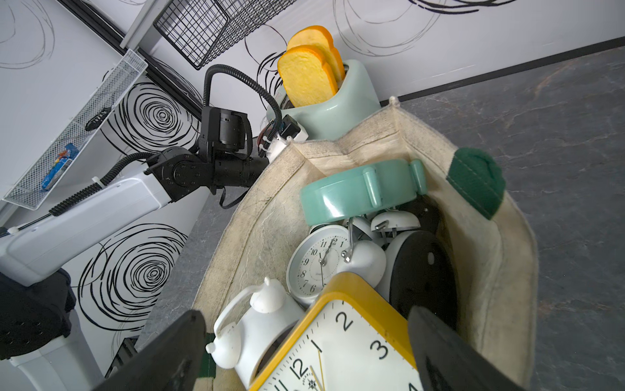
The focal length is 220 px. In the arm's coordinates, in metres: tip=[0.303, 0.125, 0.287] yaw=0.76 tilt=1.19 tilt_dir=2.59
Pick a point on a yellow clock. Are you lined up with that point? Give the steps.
Yellow clock: pixel (346, 349)
Spot straight below the gripper: (366, 338)
Error right in the image ~ -0.015 m
Error up in the image ~ -0.005 m
Image right, in the arm's axes = (cos(yaw), sin(yaw)) = (cos(0.76), sin(0.76)) = (0.725, 0.689)
Image up, in the arm's axes = (-sin(yaw), cos(yaw)) = (-0.689, 0.725)
Move = error right * image right + error up * image up = -0.015 * (0.725, 0.689) + (-0.005) * (-0.689, 0.725) = (-0.007, -0.014) m
New position = tip + move = (0.303, 0.125) + (-0.007, -0.014) = (0.296, 0.111) m
Length of the move = sqrt((-0.007)**2 + (-0.014)**2) = 0.016 m
Lined up (within 0.02 m)? 0.016 < 0.02, so yes
